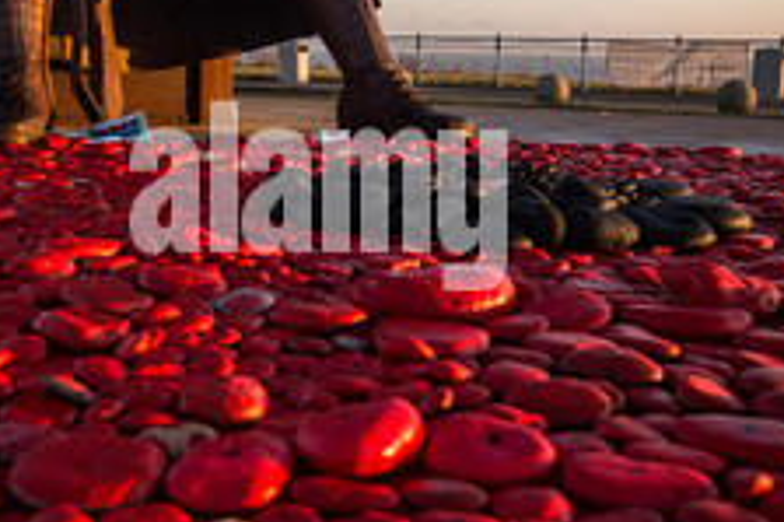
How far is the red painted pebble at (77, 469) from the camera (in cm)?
102.9
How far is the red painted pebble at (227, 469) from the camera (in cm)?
101.6
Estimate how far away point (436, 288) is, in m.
1.666
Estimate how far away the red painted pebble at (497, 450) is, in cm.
109.1
